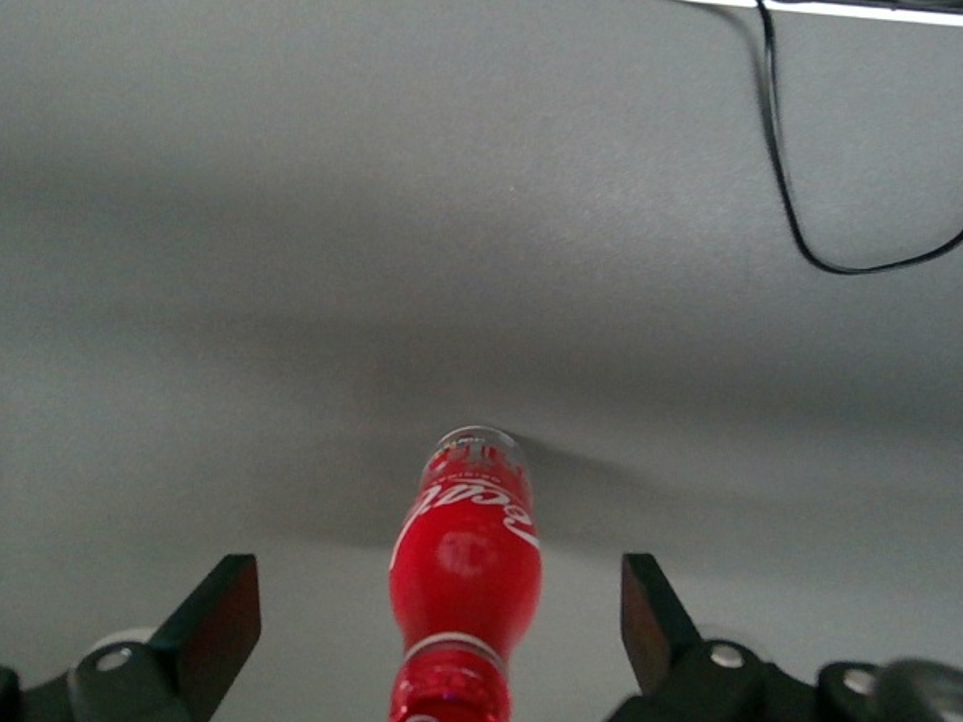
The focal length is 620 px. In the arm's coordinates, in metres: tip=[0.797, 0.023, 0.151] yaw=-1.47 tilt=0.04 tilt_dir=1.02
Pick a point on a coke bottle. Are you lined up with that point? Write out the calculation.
Coke bottle: pixel (467, 554)
Where the gripper would land: (446, 503)
Gap right in the picture ~ 0.007 m
Gap up in the picture ~ -0.008 m
Picture right, in the arm's axes = (cos(yaw), sin(yaw)) = (cos(-1.47), sin(-1.47)) = (0.101, -0.995)
Picture up, in the arm's axes = (-sin(yaw), cos(yaw)) = (0.995, 0.101)
Move = gap right * picture right + gap up * picture up = 0.007 * (0.101, -0.995) + (-0.008) * (0.995, 0.101) = (-0.007, -0.008) m
Target = tip + move = (0.797, 0.023) + (-0.007, -0.008) = (0.790, 0.015) m
Distance to move = sqrt((-0.007)**2 + (-0.008)**2) = 0.011 m
Lined up (within 0.02 m)? 0.011 < 0.02, so yes
